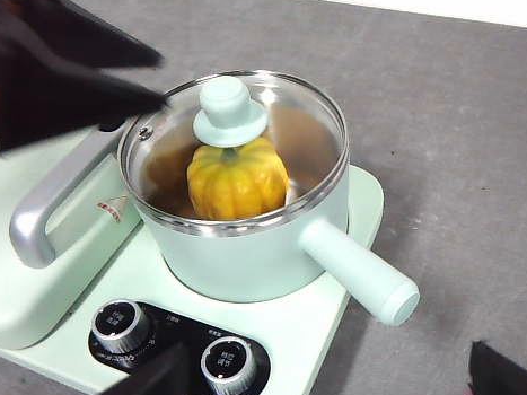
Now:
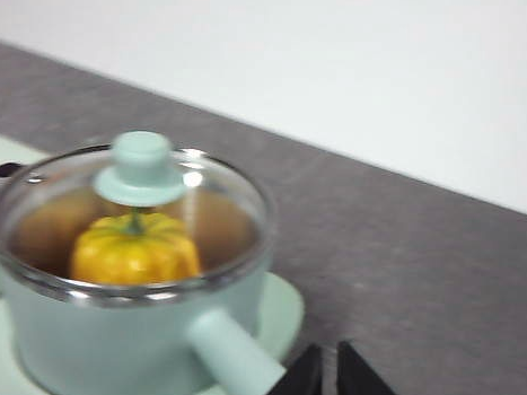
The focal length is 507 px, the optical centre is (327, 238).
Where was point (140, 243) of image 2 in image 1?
[238, 166]
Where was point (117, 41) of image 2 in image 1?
out of view
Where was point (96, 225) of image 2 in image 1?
[199, 154]
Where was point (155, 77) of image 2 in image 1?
out of view
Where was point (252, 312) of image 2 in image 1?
[343, 209]
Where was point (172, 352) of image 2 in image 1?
[291, 256]
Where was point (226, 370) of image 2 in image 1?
[333, 266]
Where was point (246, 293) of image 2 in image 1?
[339, 199]
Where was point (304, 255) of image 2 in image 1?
[373, 133]
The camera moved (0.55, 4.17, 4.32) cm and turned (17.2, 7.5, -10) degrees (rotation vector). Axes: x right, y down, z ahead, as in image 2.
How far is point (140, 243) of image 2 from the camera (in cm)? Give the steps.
In image 1: (238, 166)
Lens distortion: small
Corrected for the turn = (238, 166) rotated by (-17.2, -7.5, 10) degrees = (169, 298)
Shift in y = 298 - 243 = 55 px
Pixels from centre = 298 - 238 = 60 px
Depth = (focal length * move down - pixels from centre * move ahead) / shift = (507 * 4.17 - 60 * 4.32) / 55 = (2114.19 - 259.2) / 55 = 1854.99 / 55 = 33.7 cm
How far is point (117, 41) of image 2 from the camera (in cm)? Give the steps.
In image 1: out of view, so can't triangulate
Estimated depth: about 83.5 cm
